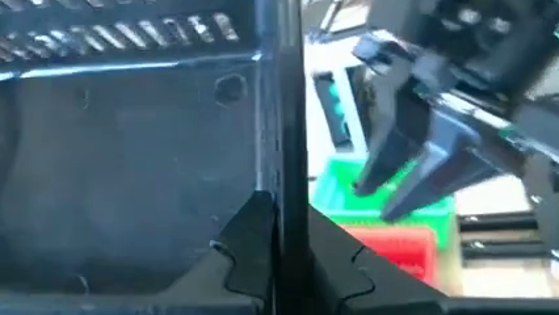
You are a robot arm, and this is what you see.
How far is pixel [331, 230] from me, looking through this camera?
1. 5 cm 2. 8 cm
2. 8 cm
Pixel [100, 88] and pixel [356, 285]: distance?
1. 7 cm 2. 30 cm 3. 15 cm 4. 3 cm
3. 15 cm
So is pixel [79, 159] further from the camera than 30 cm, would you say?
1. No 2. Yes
1. No
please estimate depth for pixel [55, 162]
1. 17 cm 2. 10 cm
1. 17 cm
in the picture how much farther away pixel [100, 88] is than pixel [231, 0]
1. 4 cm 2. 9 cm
1. 4 cm
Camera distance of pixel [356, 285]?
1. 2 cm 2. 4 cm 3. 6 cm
3. 6 cm
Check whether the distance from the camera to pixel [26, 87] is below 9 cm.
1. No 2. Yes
1. No
